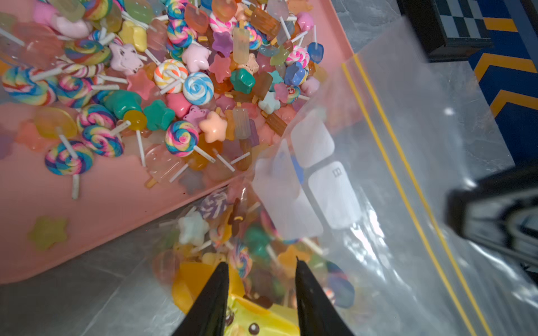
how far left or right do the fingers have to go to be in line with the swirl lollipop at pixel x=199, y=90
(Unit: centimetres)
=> It comes to 5.5cm to the left.
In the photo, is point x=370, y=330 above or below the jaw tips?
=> Point x=370, y=330 appears below the jaw tips in the photo.
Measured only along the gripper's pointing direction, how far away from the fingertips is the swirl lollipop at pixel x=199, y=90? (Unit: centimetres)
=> The swirl lollipop at pixel x=199, y=90: 11.0cm.
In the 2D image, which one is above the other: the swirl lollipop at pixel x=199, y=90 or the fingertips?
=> In the 2D image, the swirl lollipop at pixel x=199, y=90 is above the fingertips.
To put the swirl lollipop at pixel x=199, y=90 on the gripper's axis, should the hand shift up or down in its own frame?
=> It's up.
